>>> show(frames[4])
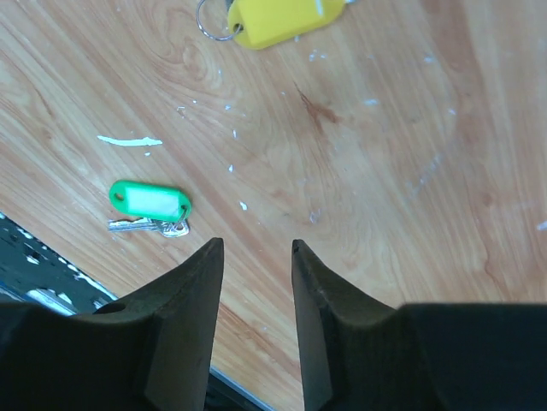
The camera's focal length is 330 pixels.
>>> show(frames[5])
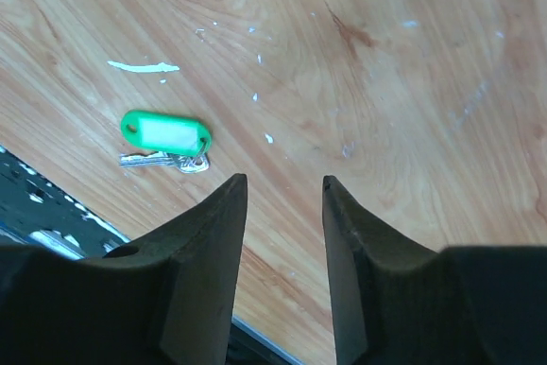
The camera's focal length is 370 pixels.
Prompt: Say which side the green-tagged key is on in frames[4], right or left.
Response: Left

